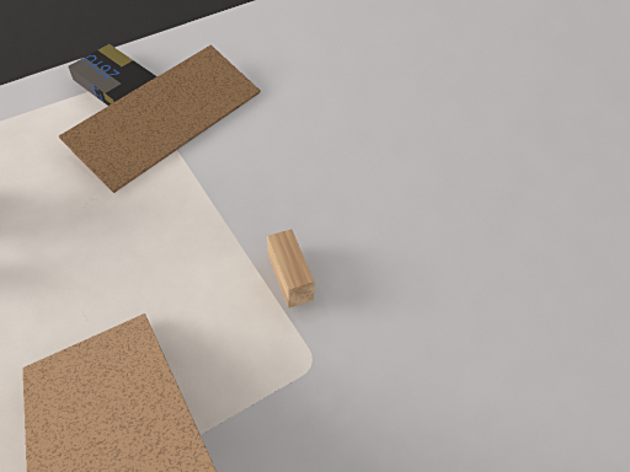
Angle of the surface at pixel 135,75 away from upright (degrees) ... 90
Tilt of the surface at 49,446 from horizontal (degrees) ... 30
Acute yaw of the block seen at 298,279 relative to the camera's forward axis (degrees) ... 23
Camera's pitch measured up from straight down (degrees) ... 36
